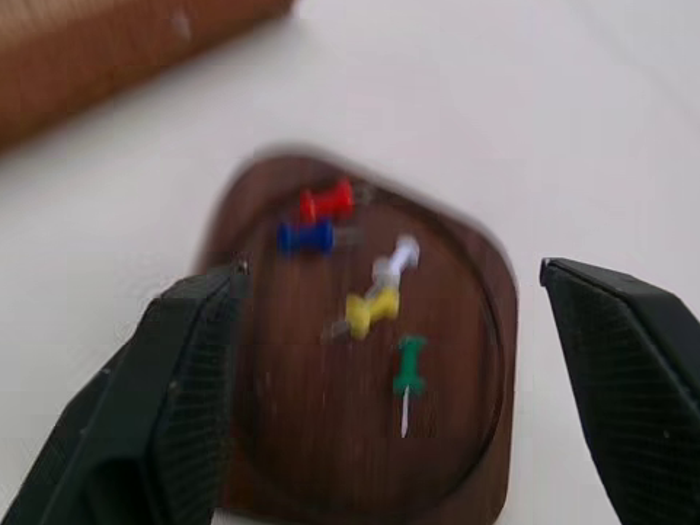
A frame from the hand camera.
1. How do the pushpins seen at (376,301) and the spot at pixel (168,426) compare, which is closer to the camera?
The spot at pixel (168,426).
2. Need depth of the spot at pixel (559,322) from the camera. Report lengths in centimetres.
Roughly 9.9 centimetres.
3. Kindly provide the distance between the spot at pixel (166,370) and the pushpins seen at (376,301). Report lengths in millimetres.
Roughly 90 millimetres.
